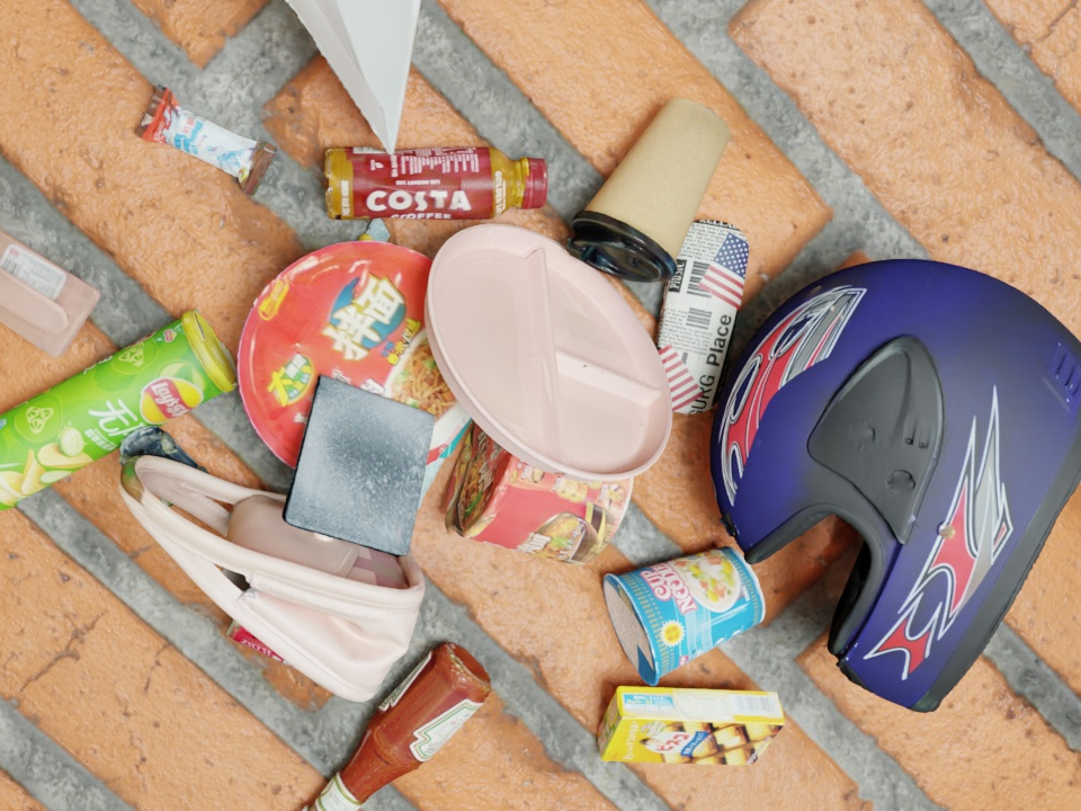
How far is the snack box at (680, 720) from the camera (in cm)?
88.3
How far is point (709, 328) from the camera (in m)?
0.841
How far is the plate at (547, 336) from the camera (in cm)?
79.0
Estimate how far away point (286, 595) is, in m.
0.724
